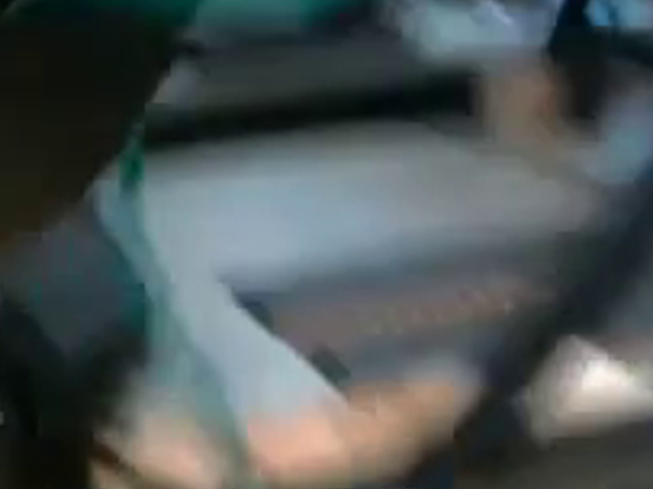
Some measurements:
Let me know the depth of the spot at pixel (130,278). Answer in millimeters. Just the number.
381
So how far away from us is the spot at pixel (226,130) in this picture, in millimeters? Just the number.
746
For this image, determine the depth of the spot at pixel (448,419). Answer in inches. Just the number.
17.0
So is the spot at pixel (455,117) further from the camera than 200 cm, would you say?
Nope.
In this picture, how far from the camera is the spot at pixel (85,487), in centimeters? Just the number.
38.2
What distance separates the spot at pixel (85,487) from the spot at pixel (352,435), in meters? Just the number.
0.212
